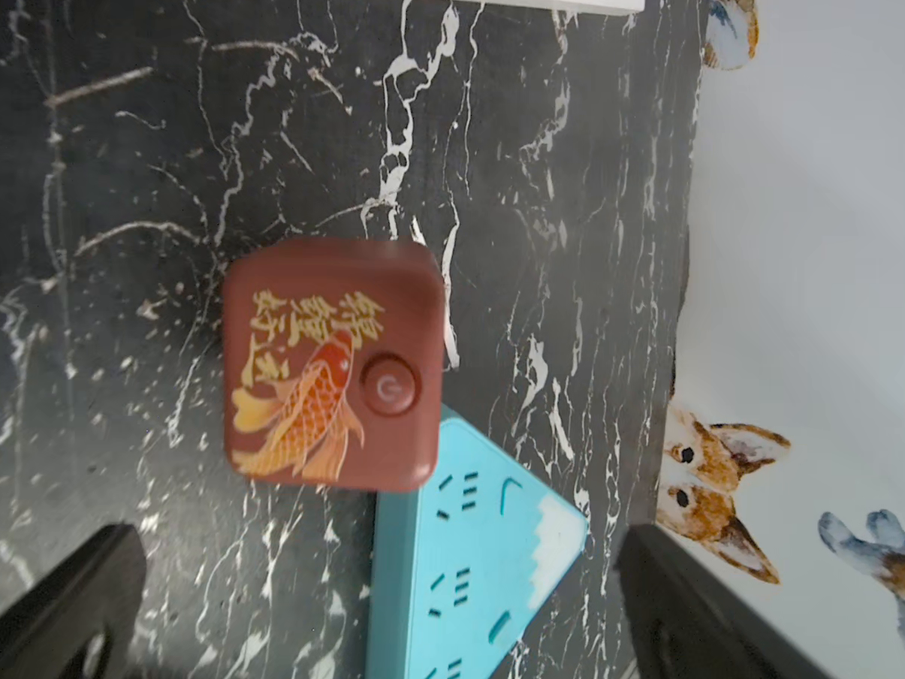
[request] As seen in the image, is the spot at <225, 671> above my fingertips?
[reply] No.
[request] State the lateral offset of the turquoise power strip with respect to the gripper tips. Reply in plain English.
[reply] The left/right displacement of the turquoise power strip relative to the tool tip is 0.039 m to the right.
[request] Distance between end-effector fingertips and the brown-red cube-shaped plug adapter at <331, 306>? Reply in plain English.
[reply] From the fingertips, the distance to the brown-red cube-shaped plug adapter at <331, 306> comes to 0.048 m.
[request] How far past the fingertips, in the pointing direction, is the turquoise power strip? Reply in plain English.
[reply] Along the gripper's pointing direction, the turquoise power strip lies ahead of the fingertips by 0.077 m.
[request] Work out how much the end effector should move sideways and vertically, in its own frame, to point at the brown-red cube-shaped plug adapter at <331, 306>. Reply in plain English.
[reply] Aligning the claw with the brown-red cube-shaped plug adapter at <331, 306> in gripper coordinates takes 0.012 m to the left and 0.028 m up.
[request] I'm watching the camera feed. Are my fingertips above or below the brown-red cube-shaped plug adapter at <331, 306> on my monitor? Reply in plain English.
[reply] In the 2D image, the fingertips are below the brown-red cube-shaped plug adapter at <331, 306>.
